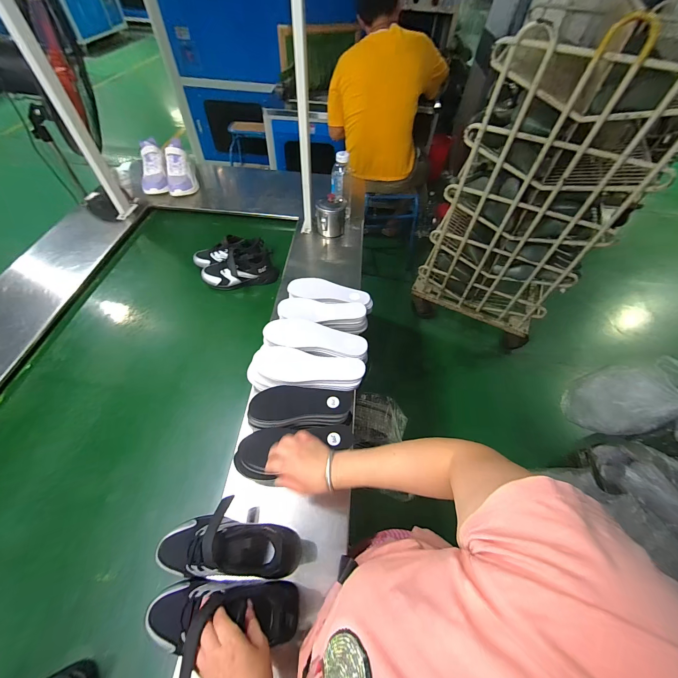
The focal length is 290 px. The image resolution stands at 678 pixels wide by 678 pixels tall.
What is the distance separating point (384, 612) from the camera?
8.36 inches

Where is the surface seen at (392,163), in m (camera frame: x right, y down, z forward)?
(0.280, -0.915, 1.527)

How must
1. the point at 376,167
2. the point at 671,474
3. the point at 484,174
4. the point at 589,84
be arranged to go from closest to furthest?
1. the point at 589,84
2. the point at 671,474
3. the point at 484,174
4. the point at 376,167

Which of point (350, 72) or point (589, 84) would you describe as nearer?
point (589, 84)

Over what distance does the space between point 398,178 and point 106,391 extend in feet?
5.220

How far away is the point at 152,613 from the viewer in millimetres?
418

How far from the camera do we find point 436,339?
1.810 m

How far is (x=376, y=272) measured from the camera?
82.01 inches

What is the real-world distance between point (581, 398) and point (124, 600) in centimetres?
144.5

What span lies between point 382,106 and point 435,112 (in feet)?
2.938

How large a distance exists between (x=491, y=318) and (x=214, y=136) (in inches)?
97.20

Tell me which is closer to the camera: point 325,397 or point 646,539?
point 325,397

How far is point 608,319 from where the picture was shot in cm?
209.3

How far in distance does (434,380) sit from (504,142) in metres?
1.245

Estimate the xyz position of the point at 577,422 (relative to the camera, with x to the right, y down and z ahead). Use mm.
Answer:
(935, 326, 1148)

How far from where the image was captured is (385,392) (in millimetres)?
2114

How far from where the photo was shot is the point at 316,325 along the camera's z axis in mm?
690

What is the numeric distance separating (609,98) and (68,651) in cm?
171.8

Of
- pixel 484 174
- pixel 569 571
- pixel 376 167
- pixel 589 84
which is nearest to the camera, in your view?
pixel 569 571

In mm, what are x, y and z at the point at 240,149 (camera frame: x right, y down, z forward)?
(-800, -1534, 2377)

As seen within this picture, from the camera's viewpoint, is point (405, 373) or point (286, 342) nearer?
point (286, 342)

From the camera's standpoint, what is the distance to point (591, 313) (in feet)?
7.369

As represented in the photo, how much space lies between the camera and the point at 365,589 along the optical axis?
0.244m
